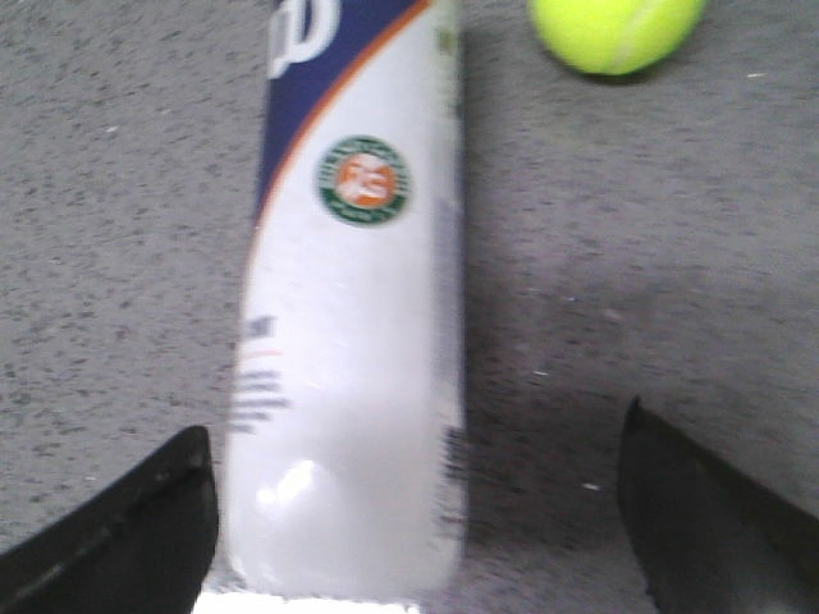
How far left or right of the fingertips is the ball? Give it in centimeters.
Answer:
right: 7.2
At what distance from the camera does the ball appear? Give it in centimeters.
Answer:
24.5
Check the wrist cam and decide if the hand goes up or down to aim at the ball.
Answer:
up
